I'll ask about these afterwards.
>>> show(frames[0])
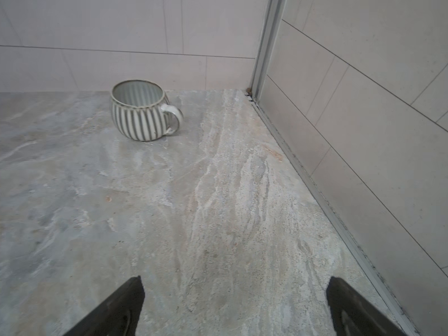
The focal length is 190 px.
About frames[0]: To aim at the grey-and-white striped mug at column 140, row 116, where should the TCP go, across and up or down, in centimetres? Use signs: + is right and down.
-15.1, -3.6
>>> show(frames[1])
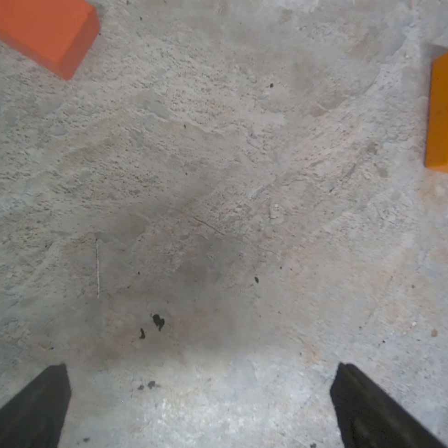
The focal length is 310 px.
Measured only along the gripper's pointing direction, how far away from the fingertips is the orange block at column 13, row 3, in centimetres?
9.0
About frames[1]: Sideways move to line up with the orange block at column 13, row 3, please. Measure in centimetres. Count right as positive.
-7.7
